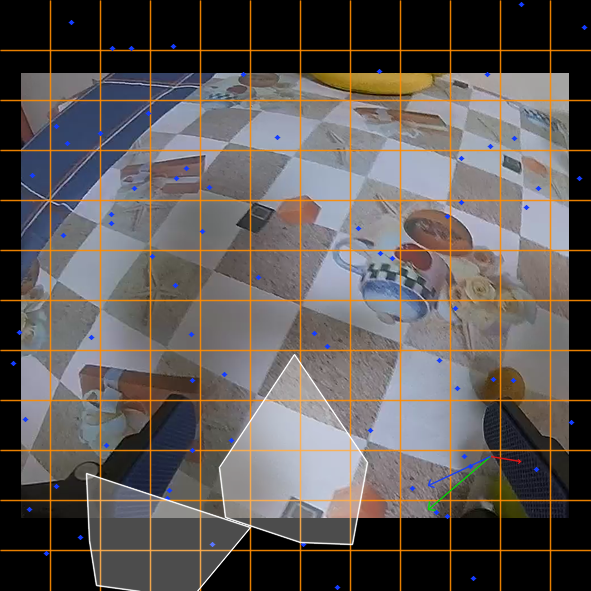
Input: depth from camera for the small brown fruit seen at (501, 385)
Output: approx. 164 mm
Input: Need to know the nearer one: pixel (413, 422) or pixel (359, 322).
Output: pixel (413, 422)
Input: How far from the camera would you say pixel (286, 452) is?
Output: approx. 177 mm
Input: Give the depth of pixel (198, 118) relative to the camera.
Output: approx. 334 mm
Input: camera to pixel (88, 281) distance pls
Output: approx. 243 mm
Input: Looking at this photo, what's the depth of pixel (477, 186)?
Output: approx. 260 mm
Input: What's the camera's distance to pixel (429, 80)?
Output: approx. 318 mm
